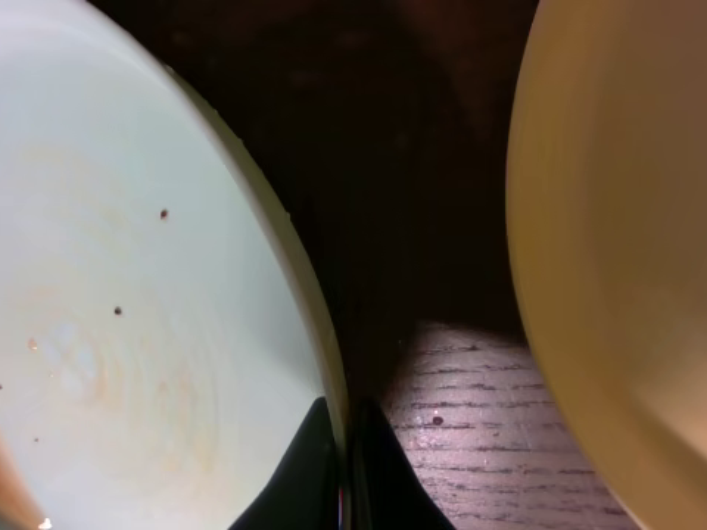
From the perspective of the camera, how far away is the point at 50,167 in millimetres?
134

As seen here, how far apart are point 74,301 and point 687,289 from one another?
160 millimetres

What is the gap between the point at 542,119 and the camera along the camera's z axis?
8.9 cm

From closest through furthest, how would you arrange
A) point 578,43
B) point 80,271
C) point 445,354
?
point 578,43 < point 445,354 < point 80,271

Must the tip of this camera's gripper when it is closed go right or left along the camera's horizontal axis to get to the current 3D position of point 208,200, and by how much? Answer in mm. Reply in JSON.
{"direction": "left", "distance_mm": 34}

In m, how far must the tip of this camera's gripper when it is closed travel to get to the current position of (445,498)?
0.05

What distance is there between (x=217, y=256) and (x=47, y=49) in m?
0.07

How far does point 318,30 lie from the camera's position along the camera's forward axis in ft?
0.36

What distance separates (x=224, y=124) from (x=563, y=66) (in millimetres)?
79

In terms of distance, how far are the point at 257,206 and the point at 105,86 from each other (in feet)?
0.17

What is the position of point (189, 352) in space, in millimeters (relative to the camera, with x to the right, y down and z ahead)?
(-46, 25, 134)

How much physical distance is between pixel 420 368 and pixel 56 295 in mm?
115

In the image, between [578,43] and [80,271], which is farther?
[80,271]

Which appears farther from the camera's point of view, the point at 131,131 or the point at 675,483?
the point at 131,131

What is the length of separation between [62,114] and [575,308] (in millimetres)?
138

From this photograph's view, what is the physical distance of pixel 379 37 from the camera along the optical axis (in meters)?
0.11

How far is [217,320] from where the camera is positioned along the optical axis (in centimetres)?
12.8

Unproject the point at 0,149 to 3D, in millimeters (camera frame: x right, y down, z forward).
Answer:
(-106, -35, 139)

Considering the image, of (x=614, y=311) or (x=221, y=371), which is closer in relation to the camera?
(x=614, y=311)

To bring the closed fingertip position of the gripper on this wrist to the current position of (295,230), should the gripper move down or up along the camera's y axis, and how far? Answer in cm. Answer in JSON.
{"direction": "up", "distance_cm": 4.3}

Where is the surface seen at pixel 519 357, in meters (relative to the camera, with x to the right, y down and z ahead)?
(0.038, 0.021, 0.112)

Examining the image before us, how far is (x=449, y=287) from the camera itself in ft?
0.37

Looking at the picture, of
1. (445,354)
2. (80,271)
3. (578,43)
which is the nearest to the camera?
(578,43)

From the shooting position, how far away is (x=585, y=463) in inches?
4.40

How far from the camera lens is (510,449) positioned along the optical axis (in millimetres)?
117

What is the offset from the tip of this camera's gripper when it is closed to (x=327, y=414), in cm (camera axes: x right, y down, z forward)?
(-0.2, -0.8, -1.0)

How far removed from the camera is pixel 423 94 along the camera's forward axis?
0.348ft
